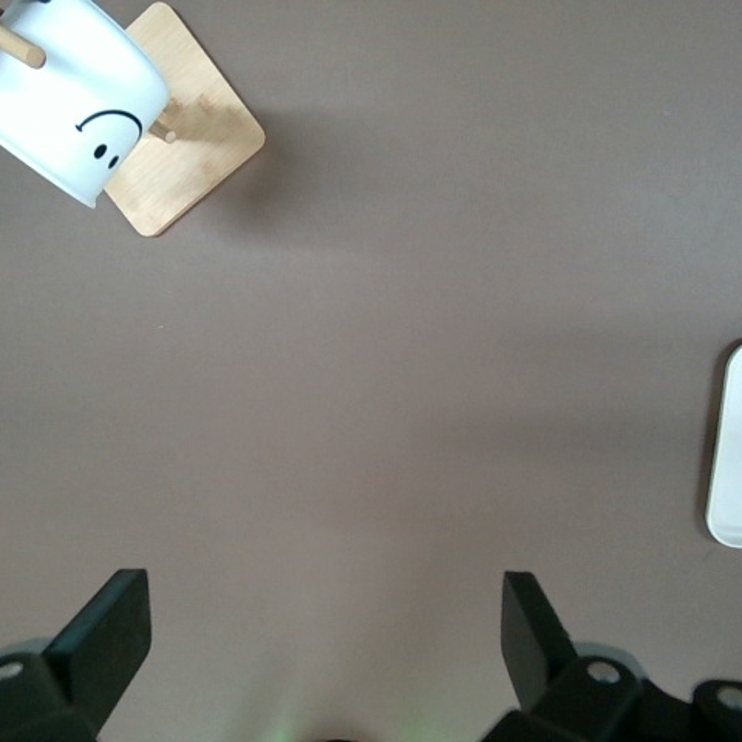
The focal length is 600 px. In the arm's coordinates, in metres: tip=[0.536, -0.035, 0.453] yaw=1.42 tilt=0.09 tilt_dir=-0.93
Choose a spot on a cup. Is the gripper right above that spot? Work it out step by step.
Cup: pixel (71, 116)
Going straight down, the gripper lands at: (382, 369)
Gap right in the picture ≈ -0.151 m
Gap up in the picture ≈ 0.178 m
Picture right, in the arm's axes = (cos(yaw), sin(yaw)) = (cos(1.42), sin(1.42)) = (0.150, 0.989)
Picture up, in the arm's axes = (-sin(yaw), cos(yaw)) = (-0.989, 0.150)
Move = gap right · picture right + gap up · picture up = -0.151 · (0.150, 0.989) + 0.178 · (-0.989, 0.150) = (-0.199, -0.123) m
Goal = tip + move = (0.536, -0.035) + (-0.199, -0.123) = (0.337, -0.158) m
Distance to move = √((-0.199)² + (-0.123)²) = 0.234 m
Lined up (within 0.02 m)? 0.234 ≥ 0.02, so no
